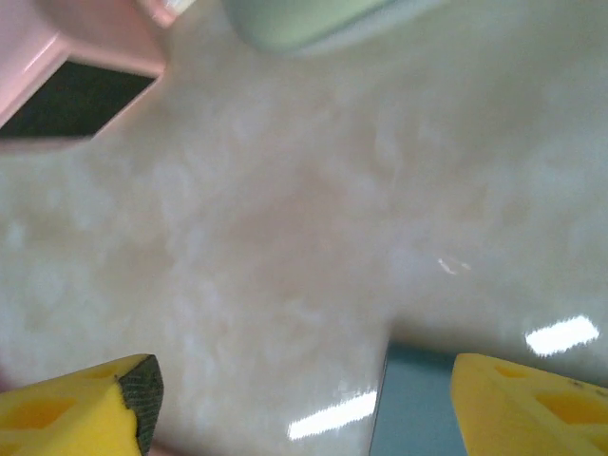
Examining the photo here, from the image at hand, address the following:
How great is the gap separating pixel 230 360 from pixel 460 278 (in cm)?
11.3

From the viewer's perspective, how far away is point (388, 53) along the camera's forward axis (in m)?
0.128

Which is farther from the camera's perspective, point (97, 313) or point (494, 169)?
point (97, 313)

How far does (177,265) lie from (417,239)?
0.358 feet

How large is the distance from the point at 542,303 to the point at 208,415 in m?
0.167

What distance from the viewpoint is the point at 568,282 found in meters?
0.132

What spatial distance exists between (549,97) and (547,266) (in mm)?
58

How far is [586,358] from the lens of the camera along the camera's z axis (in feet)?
0.450

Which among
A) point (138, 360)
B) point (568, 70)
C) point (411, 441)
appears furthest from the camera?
point (411, 441)

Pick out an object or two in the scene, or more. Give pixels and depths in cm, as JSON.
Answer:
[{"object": "pink squarish block", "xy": [66, 57], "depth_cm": 10.3}]

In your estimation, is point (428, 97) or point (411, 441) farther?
point (411, 441)

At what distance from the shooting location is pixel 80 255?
189 mm

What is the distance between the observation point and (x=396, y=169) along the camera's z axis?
0.137 metres

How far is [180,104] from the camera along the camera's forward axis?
0.503 feet

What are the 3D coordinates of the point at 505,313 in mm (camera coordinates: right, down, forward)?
(76, 33, 141)

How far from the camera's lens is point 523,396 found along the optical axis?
0.068 meters

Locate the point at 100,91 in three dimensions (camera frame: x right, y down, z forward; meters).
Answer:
(-0.073, -0.048, 0.130)

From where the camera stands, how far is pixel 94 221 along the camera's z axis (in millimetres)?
181
